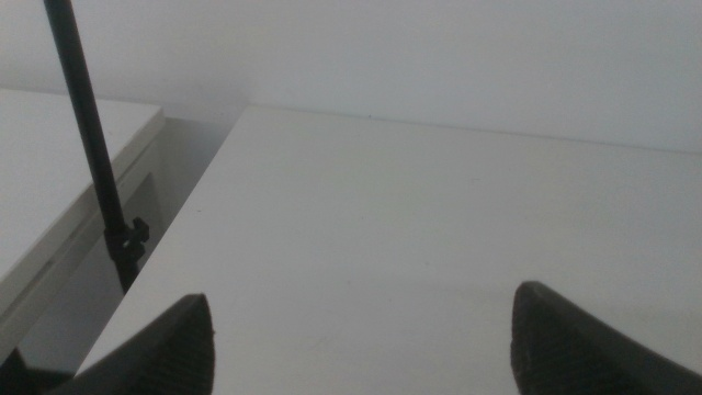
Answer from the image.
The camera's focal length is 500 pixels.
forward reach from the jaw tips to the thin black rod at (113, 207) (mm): 340
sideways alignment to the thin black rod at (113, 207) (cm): 23 to the left
